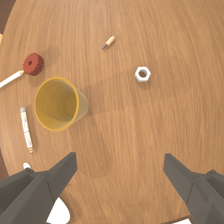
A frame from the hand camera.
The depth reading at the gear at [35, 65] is 221 millimeters.
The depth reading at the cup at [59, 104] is 217 millimeters.
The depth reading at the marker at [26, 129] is 240 millimeters.
